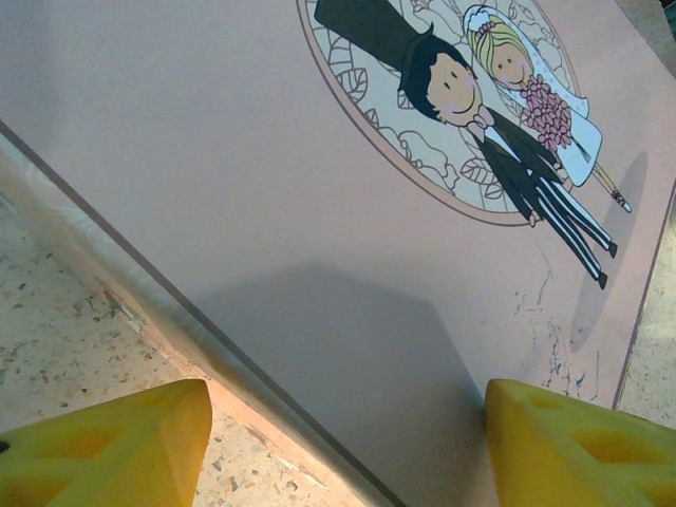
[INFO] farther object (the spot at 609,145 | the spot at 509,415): The spot at 609,145
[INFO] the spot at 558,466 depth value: 6.2 cm
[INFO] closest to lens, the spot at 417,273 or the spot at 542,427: The spot at 542,427
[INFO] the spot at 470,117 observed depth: 11.8 cm
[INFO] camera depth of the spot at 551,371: 11.1 cm
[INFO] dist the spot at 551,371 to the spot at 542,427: 4.9 cm
